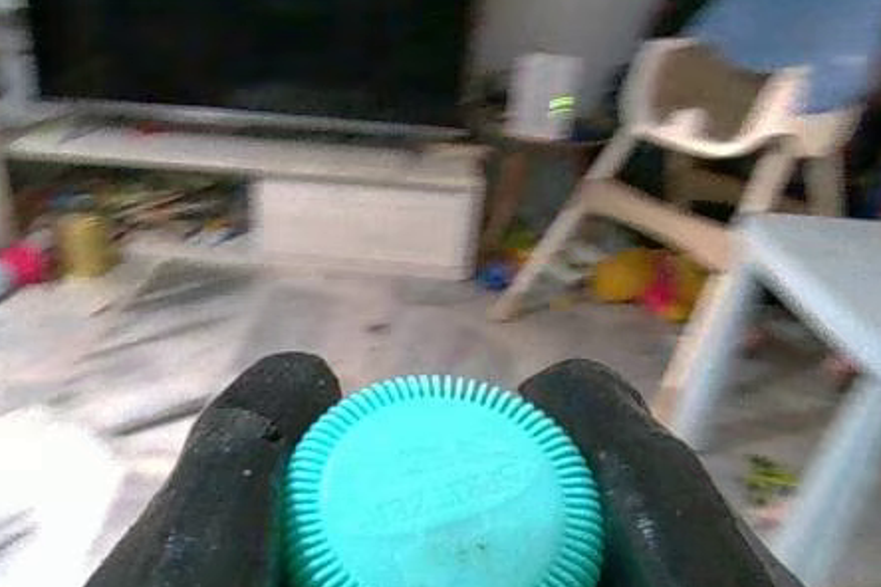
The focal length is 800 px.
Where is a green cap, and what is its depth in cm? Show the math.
Location: (445, 514)
Opposite edges: (288, 551), (600, 551)
Size in the image = 600 - 288 = 312 px
True size: about 2.7 cm
Depth = focal length * true size / size in the image = 800 * 2.7 / 312 = 6.9 cm
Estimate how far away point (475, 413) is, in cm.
7.7
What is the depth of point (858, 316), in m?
1.031
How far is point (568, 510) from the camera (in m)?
0.072
